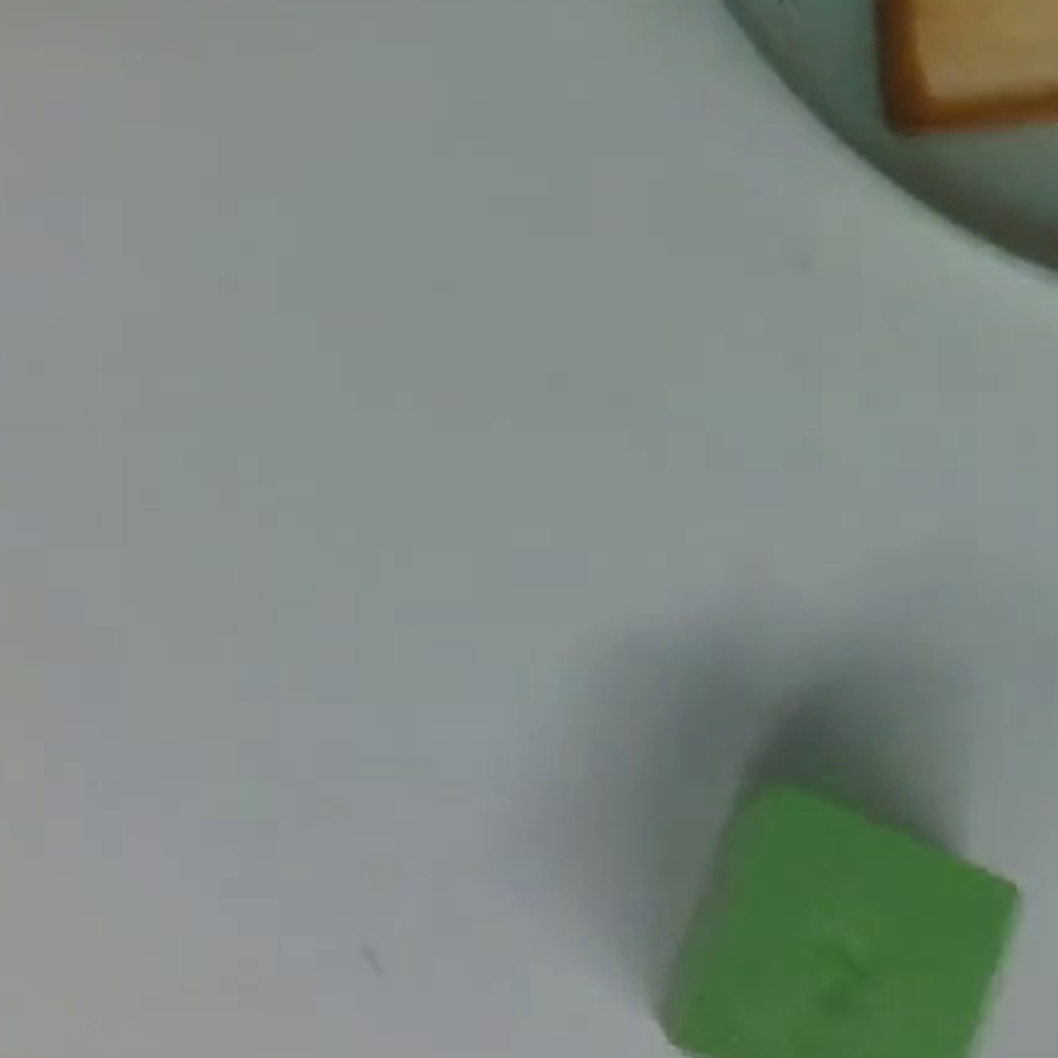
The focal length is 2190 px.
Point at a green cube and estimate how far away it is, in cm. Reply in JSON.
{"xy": [847, 932], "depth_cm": 27.1}
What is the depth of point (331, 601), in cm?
30.3
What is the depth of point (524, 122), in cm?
31.9
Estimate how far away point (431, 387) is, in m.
0.310
